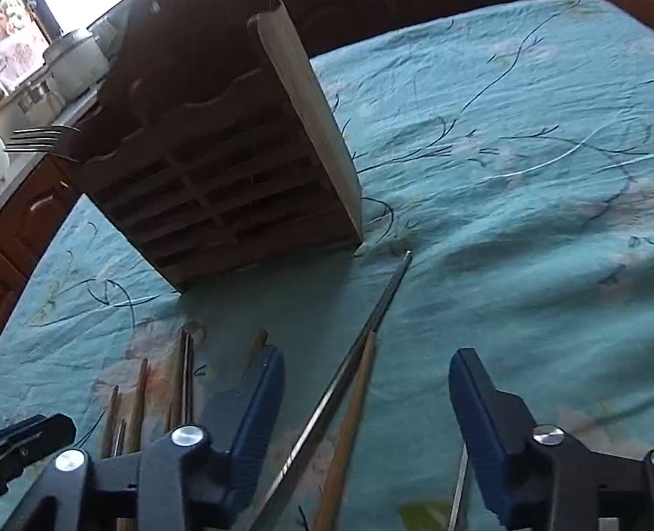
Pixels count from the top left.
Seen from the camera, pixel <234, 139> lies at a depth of 19.7 cm.
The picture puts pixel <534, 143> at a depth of 23.4 cm.
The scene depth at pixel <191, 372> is 23.1 cm.
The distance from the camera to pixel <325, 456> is 16.6 cm.
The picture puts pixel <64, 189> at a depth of 114.6 cm.
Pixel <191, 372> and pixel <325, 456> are 10.3 cm apart.
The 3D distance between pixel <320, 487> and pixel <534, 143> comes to 23.1 cm.
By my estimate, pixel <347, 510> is 14.6 cm from the camera.
